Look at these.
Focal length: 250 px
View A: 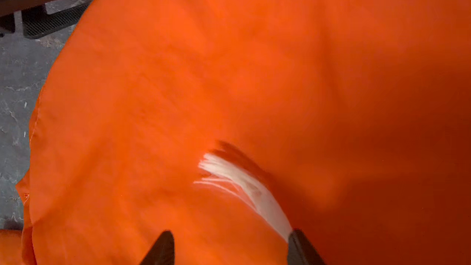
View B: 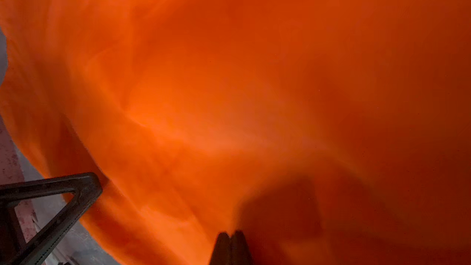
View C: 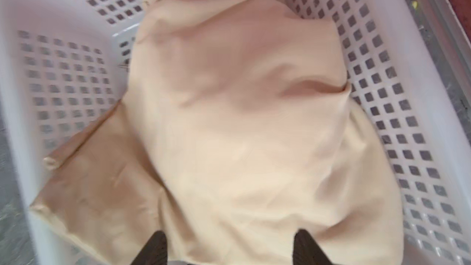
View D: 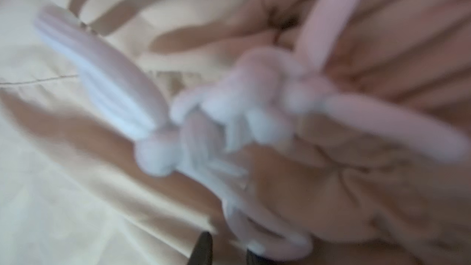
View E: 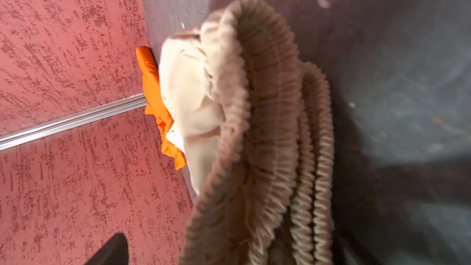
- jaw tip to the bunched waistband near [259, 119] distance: 47 mm
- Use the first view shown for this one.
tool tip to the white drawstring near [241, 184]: 35 mm
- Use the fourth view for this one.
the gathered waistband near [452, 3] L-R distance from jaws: 46 mm right
